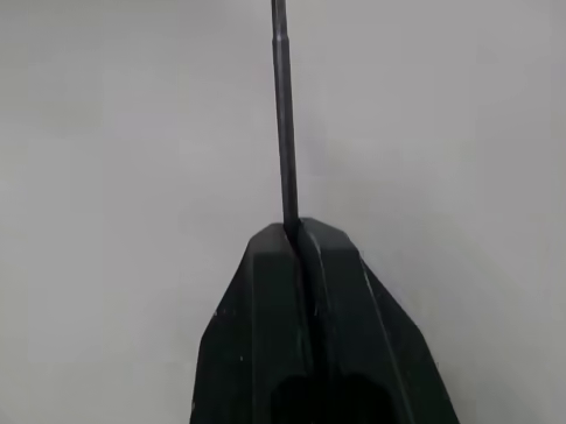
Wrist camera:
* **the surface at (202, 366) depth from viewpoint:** 6.3 cm
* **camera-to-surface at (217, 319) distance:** 6.8 cm
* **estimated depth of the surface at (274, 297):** 6.8 cm
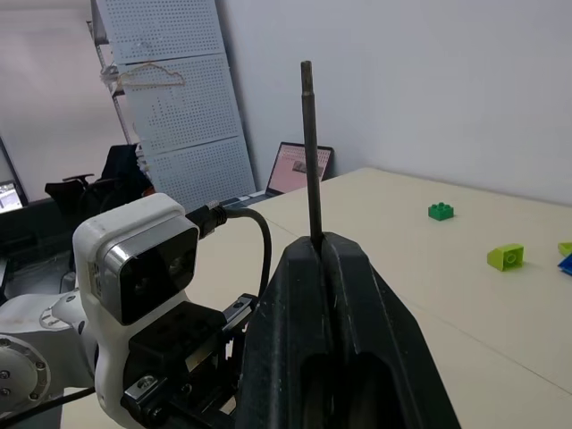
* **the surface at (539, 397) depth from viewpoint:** 28.8 cm
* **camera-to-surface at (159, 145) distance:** 135.8 cm
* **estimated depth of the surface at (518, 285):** 41.8 cm
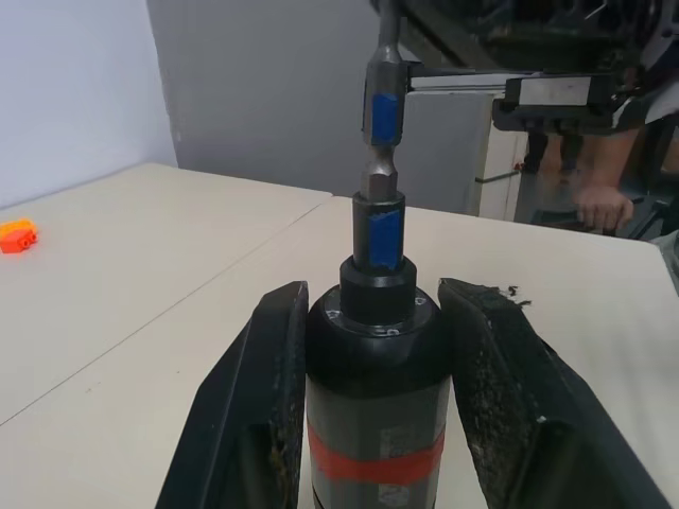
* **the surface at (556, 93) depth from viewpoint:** 13.7 cm
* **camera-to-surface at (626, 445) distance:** 5.9 cm
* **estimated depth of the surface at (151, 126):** 75.7 cm
